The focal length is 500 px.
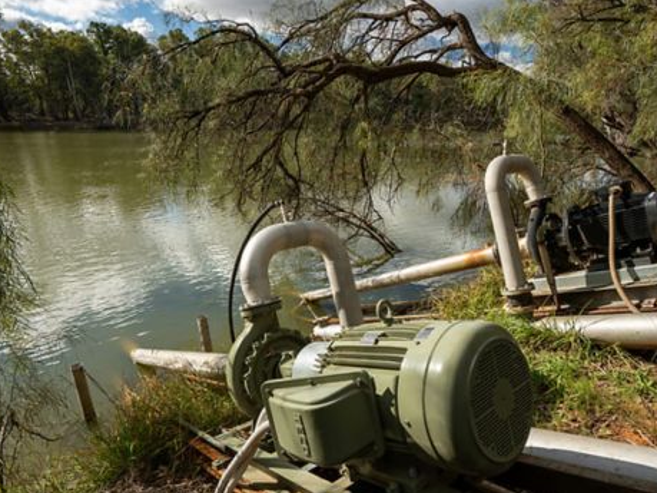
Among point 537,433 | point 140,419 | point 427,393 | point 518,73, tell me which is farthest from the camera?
point 518,73

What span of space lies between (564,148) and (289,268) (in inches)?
184

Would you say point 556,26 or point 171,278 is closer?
point 556,26

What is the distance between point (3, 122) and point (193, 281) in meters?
29.5

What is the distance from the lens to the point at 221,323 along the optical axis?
676 centimetres

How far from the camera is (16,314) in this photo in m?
3.68

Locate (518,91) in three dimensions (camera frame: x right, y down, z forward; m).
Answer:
(1.86, -1.51, 4.87)

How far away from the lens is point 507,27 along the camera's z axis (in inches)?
228

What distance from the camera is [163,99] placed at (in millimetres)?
5695

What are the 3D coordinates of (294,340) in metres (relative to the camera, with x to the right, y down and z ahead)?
(-0.16, 0.45, 2.37)

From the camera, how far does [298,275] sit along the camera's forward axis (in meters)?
8.33

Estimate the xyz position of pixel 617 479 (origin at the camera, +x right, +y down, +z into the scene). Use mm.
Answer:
(987, 794, 1657)

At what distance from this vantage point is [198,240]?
10424mm

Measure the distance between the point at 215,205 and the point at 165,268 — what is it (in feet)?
9.04

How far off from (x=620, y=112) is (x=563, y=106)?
2433mm

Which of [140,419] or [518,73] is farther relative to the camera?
[518,73]

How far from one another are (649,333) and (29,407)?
4456 mm

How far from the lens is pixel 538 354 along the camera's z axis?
2913mm

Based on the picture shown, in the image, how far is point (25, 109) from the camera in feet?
120

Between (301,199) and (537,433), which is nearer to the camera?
(537,433)

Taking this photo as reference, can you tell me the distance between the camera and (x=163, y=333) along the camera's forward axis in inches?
254

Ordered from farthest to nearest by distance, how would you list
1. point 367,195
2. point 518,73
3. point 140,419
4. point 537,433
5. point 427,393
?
point 367,195
point 518,73
point 140,419
point 537,433
point 427,393

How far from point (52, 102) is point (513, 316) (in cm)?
4229
